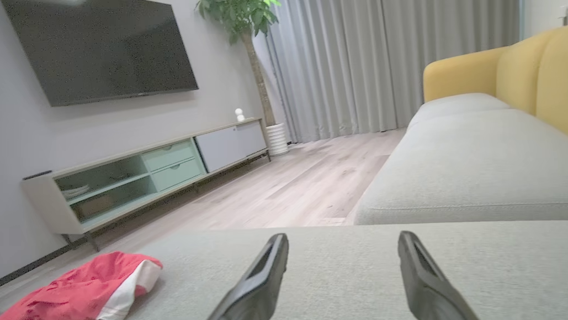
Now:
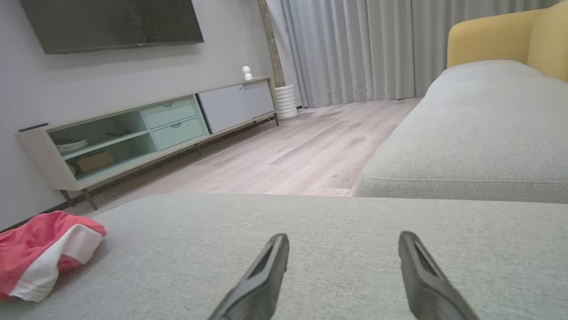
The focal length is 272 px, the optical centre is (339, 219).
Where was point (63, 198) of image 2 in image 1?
[64, 242]
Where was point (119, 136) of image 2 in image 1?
[121, 179]
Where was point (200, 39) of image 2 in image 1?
[195, 86]
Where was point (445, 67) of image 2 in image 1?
[422, 100]
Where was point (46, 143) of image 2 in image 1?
[51, 190]
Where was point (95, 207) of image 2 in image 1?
[97, 249]
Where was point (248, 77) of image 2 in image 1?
[241, 118]
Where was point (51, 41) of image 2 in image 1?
[55, 95]
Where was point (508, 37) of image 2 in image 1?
[477, 73]
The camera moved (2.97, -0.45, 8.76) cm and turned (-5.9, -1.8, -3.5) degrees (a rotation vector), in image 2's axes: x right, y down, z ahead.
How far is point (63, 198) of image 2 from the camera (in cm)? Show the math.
In image 1: (64, 242)
Lens distortion: too large to triangulate
Estimated depth ≈ 168.0 cm
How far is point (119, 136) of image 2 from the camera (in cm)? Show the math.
In image 1: (121, 179)
Lens distortion: small
Without the rotation = (121, 179) rotated by (5.9, 1.8, 3.5) degrees = (134, 138)
Disparity in x = 134 − 119 = 15 px
Pixels from centre = 134 − 339 = -205 px
Depth = (focal length × move right − pixels from centre × move ahead) ÷ disparity = (272 × 2.97 − (-205) × 8.76) ÷ 15 = (807.84 − (-1795.8)) ÷ 15 = 2603.64 ÷ 15 = 173.6 cm
